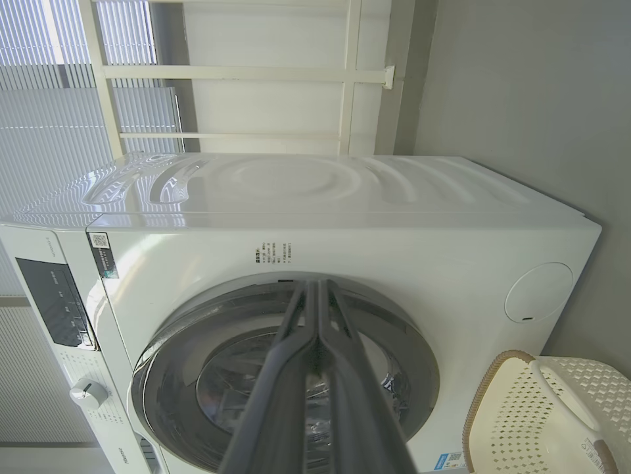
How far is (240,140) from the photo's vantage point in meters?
1.11

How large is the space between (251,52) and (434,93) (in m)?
0.57

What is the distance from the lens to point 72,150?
1.12m

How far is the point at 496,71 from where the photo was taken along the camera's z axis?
0.68 metres

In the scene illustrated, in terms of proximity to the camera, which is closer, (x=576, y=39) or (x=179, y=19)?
(x=576, y=39)

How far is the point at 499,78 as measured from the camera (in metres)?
0.67

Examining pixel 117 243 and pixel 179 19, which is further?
pixel 179 19

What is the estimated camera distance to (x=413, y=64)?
961mm

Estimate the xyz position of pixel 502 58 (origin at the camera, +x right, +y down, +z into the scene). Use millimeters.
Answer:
(381, -363, 658)

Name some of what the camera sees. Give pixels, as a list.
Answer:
- cream basket [578, 421]
- white washing machine [413, 216]

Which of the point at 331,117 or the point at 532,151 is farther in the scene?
the point at 331,117

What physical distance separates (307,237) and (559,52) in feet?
1.73

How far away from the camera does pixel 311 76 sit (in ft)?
3.39

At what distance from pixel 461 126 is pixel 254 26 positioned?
68.6 cm

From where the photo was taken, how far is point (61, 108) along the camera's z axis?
1.06 metres

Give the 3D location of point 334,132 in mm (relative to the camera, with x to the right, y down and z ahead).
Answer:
(64, -363, 1132)

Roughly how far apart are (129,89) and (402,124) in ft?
2.93

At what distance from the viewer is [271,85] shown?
3.449ft
